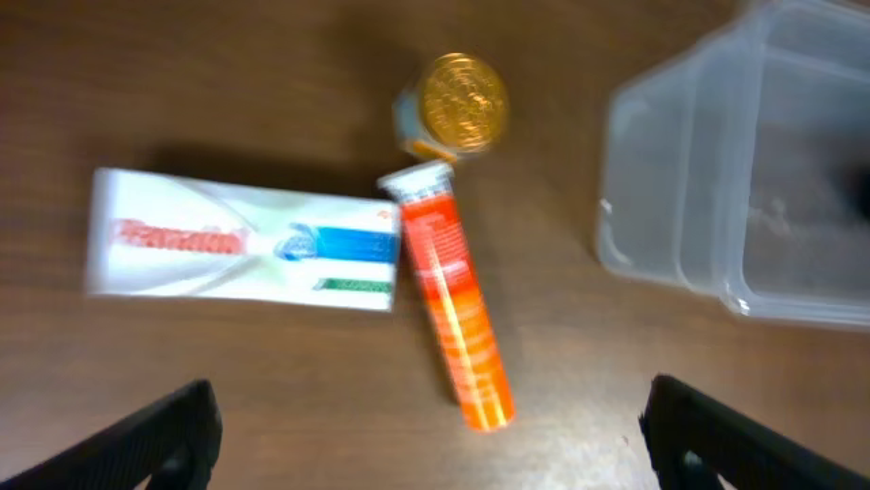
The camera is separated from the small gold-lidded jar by 19.2 centimetres.
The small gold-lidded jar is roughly 5.4 centimetres across.
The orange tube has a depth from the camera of 20.8 centimetres.
